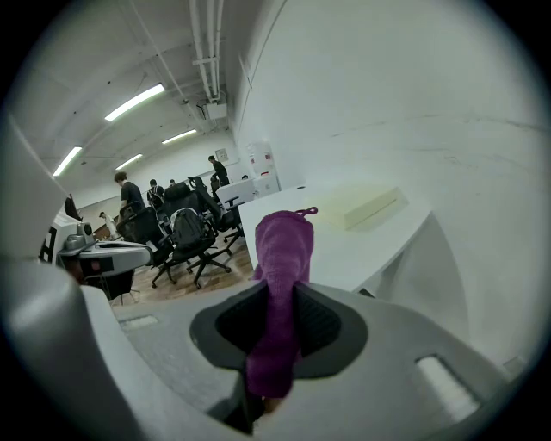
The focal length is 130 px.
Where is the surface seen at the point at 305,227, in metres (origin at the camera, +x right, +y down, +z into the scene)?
(0.027, 0.010, 0.123)

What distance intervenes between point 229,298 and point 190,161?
18.206 ft

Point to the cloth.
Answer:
[282,285]

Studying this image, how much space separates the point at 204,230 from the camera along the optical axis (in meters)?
1.31

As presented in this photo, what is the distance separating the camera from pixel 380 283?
0.56m

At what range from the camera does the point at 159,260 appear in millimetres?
1393

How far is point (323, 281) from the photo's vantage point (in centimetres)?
24.1

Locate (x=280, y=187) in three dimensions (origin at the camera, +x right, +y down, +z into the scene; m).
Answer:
(0.049, -0.421, 1.789)

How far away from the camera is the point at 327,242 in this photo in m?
0.35

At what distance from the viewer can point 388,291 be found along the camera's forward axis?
51.2 cm

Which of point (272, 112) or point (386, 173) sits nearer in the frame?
point (386, 173)

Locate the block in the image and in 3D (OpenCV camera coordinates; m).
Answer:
(373, 207), at (0.336, -0.036, 0.393)

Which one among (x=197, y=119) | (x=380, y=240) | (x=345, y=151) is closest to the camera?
(x=380, y=240)

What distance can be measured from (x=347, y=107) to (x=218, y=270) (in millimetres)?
1942

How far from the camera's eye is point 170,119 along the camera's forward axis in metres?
2.77

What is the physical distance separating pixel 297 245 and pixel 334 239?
0.938 feet

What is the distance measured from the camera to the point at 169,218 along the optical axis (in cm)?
138.0

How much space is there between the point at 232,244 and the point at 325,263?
1852 mm

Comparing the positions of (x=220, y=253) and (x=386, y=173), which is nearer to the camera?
(x=386, y=173)
